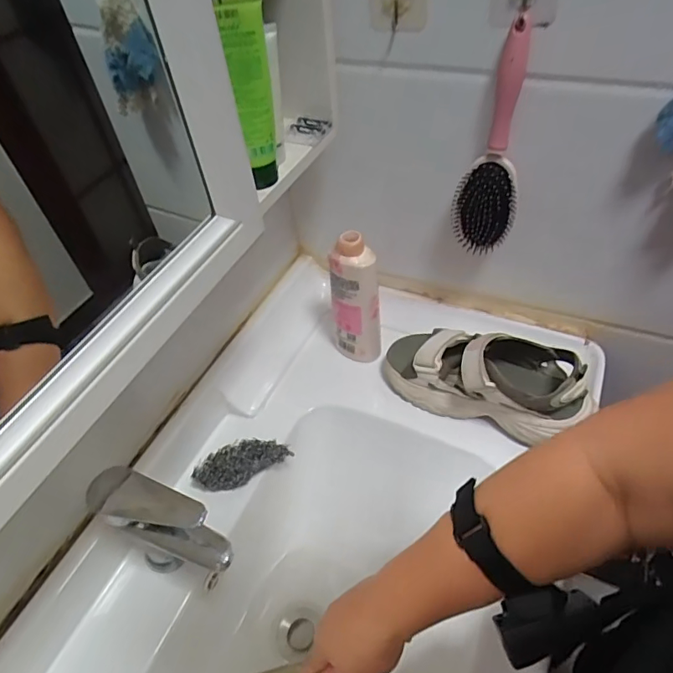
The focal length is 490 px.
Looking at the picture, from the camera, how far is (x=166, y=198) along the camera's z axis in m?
0.860

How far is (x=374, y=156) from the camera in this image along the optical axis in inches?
24.80

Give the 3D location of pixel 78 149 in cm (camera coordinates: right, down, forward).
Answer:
(-94.3, -68.3, 179.4)

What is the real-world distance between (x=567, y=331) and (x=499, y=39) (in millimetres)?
376

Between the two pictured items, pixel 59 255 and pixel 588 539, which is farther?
pixel 59 255

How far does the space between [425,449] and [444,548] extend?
25.6 cm

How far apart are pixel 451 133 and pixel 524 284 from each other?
0.220 meters

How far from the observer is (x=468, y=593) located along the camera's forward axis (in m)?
0.353

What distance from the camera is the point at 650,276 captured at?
581 millimetres

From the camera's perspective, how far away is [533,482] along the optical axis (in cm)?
33.9

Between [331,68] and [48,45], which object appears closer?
[331,68]

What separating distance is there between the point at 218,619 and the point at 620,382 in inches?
23.85

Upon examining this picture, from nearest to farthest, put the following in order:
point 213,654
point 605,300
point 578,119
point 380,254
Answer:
point 578,119, point 213,654, point 605,300, point 380,254

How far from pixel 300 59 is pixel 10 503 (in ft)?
1.494

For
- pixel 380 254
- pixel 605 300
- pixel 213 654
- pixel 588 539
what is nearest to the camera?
pixel 588 539

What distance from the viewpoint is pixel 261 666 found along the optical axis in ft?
1.877

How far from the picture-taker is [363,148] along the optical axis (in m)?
0.618

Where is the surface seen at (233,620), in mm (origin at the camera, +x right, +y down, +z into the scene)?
(-122, 338, 584)

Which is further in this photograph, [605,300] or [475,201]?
[605,300]

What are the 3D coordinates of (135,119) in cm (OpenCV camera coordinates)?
(-29.5, -31.8, 72.0)

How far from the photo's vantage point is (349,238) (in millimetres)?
569

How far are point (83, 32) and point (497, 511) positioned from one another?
791 millimetres

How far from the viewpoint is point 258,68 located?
39.3cm
